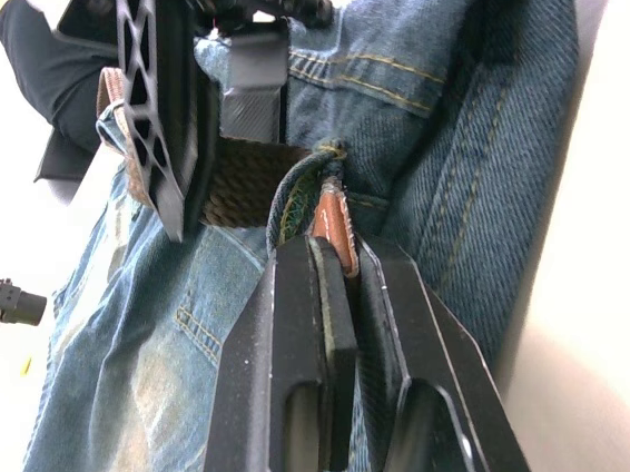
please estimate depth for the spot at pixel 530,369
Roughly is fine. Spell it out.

one hundred millimetres

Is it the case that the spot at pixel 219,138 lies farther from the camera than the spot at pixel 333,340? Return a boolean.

true

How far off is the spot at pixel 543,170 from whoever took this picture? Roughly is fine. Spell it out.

one hundred eleven millimetres

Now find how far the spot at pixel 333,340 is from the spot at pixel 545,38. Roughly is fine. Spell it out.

one hundred nine millimetres

